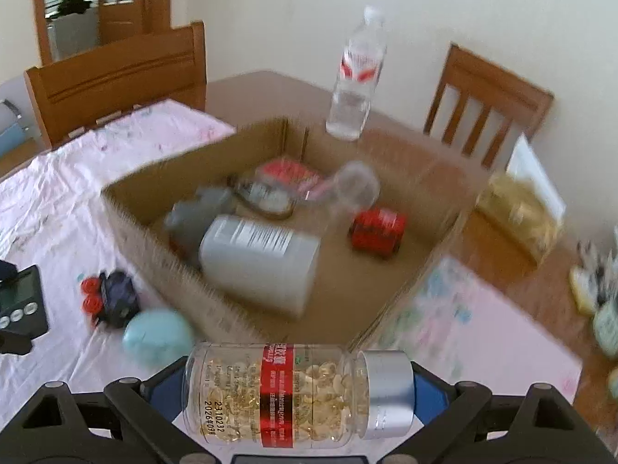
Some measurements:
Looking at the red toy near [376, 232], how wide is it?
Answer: Roughly 2.0 inches.
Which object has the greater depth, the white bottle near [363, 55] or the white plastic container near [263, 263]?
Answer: The white bottle, it's more distant.
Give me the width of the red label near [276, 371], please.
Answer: Maybe 0.4 inches.
